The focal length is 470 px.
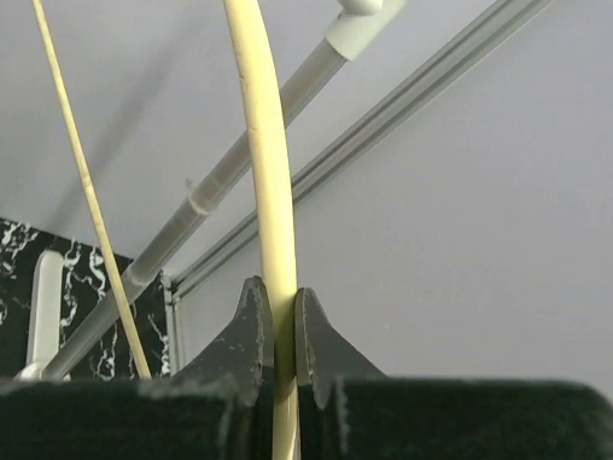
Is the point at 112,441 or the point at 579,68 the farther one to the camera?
the point at 579,68

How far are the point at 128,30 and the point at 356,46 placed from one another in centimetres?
31.0

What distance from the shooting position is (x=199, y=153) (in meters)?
0.634

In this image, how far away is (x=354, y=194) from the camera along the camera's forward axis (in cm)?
64.7

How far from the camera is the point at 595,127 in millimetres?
467

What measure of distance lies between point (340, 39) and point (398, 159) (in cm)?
34.8

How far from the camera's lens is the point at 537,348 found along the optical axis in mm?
439

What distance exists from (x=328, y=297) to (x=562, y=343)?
27.8 cm

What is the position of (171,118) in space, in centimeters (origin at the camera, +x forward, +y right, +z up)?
(58.1, -16.7, 13.8)

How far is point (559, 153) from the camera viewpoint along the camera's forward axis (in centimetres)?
48.2

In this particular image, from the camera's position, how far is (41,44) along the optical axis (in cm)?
47.3

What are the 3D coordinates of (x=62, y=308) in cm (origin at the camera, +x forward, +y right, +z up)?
(62.5, -33.0, -10.6)

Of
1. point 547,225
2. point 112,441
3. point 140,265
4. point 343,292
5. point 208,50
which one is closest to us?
point 112,441

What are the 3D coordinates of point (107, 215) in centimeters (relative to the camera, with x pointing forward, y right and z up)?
(68.4, -29.2, 2.1)

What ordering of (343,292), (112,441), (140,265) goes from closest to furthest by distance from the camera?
(112,441) < (140,265) < (343,292)

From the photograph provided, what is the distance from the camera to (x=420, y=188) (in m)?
0.579

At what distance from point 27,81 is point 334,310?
0.444 m

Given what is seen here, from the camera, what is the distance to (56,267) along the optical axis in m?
0.632

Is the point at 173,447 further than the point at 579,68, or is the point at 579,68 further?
the point at 579,68

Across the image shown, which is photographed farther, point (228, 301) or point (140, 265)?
point (228, 301)

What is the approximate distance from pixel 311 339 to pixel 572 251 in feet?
1.404

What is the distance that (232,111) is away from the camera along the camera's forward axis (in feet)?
1.949

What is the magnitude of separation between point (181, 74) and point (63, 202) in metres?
0.262
